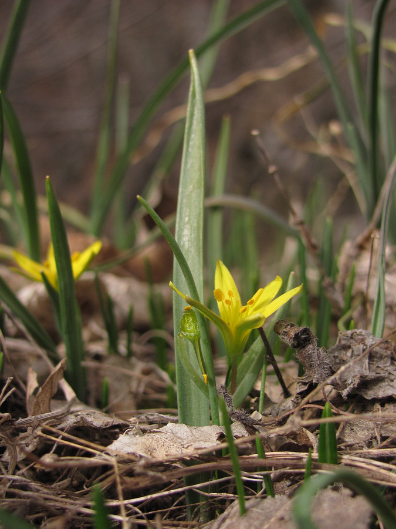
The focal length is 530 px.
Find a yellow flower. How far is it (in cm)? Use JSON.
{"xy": [237, 312], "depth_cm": 10.9}
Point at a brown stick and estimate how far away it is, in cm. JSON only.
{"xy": [274, 362], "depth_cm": 11.2}
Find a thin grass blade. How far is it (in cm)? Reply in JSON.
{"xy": [66, 297], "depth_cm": 12.9}
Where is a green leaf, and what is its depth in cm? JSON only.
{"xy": [190, 247], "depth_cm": 12.1}
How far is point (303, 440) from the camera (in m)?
0.111
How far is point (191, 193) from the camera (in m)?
0.124
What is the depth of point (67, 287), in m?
0.128
